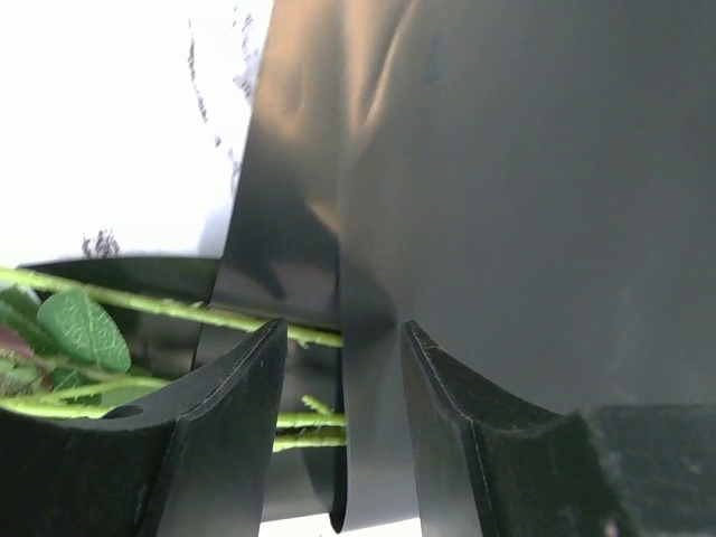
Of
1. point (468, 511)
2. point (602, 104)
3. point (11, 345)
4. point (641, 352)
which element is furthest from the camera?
point (641, 352)

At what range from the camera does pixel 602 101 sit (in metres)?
0.167

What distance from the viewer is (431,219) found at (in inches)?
6.69

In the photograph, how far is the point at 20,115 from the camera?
12.9 centimetres

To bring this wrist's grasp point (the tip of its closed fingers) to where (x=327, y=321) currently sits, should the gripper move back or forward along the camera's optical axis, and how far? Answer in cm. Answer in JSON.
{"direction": "forward", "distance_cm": 3.3}

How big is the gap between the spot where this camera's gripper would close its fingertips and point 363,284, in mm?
30

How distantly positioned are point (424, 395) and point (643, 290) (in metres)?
0.166

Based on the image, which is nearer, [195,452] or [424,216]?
[195,452]

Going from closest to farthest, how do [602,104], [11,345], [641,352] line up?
[11,345], [602,104], [641,352]

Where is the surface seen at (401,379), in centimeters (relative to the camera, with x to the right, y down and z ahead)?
(1.7, 4.6, 19.0)

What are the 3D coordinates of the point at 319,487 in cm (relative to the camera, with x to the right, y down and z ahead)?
(-2.0, 10.1, 20.5)

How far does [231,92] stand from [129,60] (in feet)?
0.097

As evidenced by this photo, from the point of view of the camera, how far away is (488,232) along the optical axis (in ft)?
0.578

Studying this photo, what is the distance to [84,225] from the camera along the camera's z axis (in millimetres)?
147

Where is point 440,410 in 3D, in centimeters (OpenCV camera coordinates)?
(1.4, 2.4, 7.7)

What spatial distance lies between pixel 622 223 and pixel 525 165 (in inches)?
2.29

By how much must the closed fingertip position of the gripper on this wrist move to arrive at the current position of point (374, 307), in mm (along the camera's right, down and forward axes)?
(12, -5, 30)

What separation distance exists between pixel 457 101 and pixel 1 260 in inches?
6.52

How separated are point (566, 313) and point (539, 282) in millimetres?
25

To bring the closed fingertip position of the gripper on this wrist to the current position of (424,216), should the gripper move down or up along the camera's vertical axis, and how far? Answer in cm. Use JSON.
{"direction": "up", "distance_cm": 4.1}

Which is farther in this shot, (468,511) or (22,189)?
(22,189)

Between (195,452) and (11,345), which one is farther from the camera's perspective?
(11,345)

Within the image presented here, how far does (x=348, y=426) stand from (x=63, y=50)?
6.47 inches

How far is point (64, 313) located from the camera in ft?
0.454

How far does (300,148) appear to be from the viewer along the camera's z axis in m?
0.151

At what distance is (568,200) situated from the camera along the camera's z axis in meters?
0.180

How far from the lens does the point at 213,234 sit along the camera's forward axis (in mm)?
158
